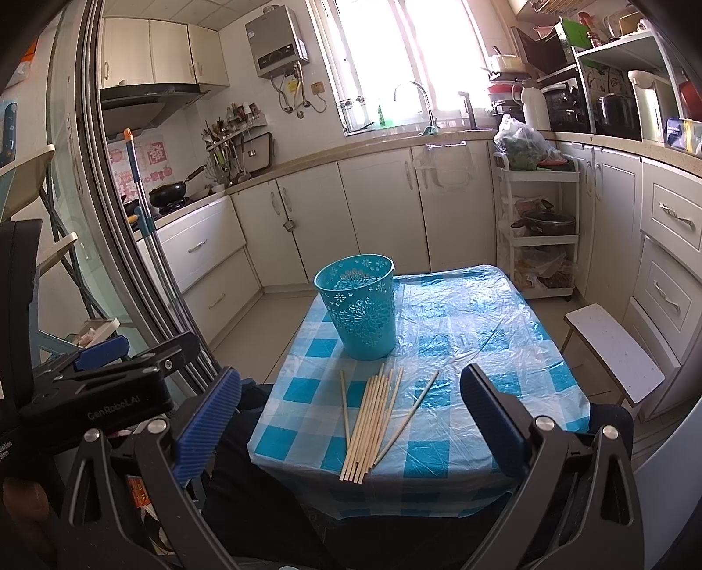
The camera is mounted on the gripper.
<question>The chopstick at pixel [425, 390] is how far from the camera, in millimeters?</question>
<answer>387 millimeters</answer>
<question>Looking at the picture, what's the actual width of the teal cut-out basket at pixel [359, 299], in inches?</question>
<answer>4.4 inches</answer>
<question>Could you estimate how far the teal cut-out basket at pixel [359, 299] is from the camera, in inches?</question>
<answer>16.1 inches</answer>
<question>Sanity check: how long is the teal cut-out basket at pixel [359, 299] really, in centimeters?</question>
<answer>19.2 centimeters</answer>
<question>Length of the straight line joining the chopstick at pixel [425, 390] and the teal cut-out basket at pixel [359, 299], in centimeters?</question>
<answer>17.5 centimeters</answer>
